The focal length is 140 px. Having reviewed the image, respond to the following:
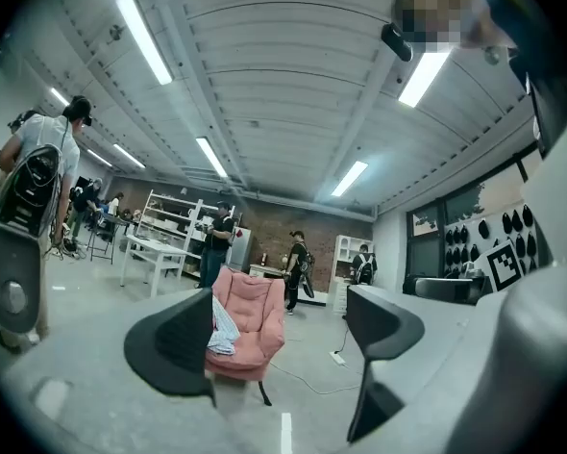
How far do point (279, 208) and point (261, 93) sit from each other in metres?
2.92

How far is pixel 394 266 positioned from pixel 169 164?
650.8 centimetres

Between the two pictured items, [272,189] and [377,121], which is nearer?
[377,121]

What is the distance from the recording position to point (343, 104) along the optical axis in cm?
129.3

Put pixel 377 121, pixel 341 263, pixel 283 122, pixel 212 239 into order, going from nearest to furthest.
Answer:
pixel 377 121 → pixel 283 122 → pixel 212 239 → pixel 341 263

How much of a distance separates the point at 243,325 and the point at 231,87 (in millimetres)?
2558

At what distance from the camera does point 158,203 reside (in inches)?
134.86

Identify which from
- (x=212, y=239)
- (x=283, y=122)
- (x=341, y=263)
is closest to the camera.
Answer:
(x=283, y=122)

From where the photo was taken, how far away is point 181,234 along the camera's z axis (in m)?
3.23

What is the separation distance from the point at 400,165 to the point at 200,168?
4418mm

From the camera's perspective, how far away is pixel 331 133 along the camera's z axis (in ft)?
5.82

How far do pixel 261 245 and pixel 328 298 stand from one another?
7.196ft

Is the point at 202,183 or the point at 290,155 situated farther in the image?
the point at 202,183

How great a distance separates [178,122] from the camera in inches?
74.58

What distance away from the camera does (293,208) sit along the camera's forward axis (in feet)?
13.33

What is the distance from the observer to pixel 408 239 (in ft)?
8.86

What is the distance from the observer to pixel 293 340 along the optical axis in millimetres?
1715

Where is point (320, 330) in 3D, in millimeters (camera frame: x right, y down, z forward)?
(606, 1704, 2087)

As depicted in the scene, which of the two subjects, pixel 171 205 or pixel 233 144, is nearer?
pixel 233 144

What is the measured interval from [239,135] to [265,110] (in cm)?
75.4

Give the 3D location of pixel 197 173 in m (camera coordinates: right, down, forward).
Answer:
(-2.318, -1.420, 3.408)

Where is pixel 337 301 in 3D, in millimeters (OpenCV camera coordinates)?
(1201, 1664, 2948)

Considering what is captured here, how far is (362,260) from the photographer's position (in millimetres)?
2935
